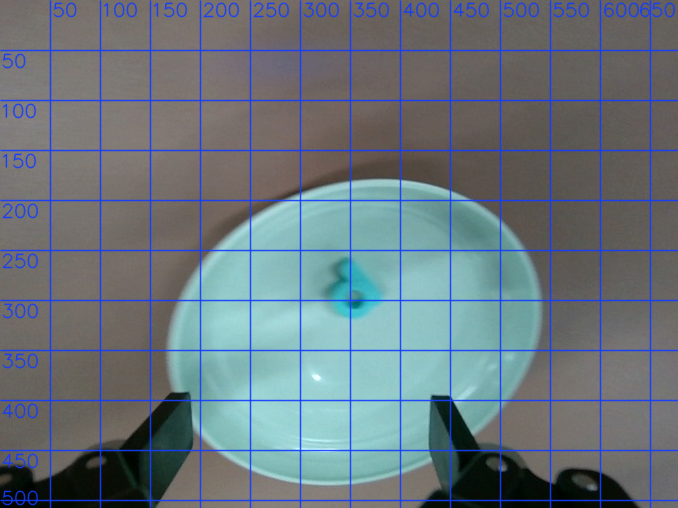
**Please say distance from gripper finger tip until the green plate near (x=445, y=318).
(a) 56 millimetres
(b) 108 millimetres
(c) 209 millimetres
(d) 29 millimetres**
(b)

